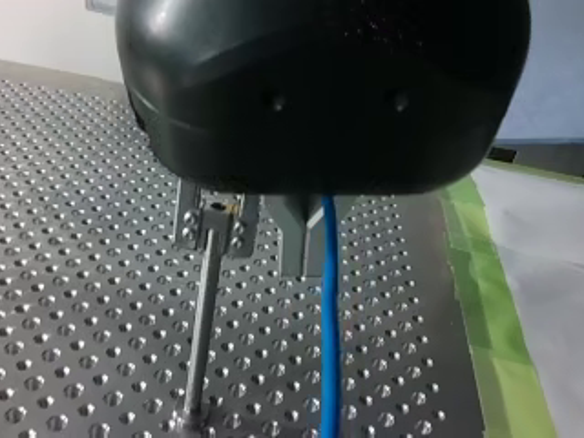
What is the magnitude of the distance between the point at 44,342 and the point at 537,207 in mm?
481

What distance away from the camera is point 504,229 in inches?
20.41

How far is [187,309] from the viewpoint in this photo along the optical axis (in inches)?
13.51

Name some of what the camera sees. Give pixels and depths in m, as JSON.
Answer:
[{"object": "thin upright post", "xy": [203, 336], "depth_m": 0.242}]

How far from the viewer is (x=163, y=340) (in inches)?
12.25

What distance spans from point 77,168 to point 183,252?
0.478 ft

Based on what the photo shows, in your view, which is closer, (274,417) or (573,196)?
(274,417)

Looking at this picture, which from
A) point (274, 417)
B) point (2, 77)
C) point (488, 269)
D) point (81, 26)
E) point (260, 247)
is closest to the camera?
point (274, 417)

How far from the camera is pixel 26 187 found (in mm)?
424

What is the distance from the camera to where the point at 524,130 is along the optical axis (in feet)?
2.251

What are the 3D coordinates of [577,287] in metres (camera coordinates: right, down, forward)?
(0.230, 0.056, 0.461)

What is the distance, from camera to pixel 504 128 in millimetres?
690

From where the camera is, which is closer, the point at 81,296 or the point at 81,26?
the point at 81,296

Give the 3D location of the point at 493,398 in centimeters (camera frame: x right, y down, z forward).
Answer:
(11.6, 10.3, 32.3)

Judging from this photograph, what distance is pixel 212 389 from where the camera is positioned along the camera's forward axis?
11.32 inches

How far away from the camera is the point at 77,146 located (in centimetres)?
49.8

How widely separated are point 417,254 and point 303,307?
0.416ft

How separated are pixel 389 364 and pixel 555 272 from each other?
21.7 cm
